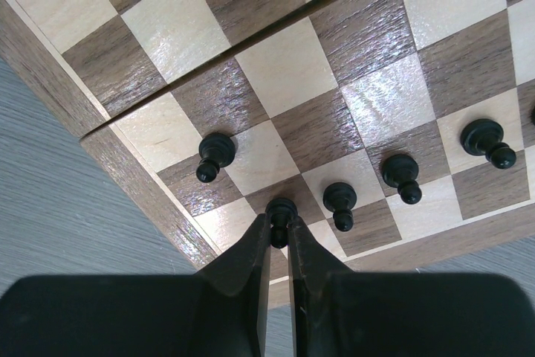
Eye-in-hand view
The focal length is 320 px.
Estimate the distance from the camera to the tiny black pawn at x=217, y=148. ~133 millimetres
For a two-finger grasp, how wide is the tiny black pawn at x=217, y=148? ~13 millimetres
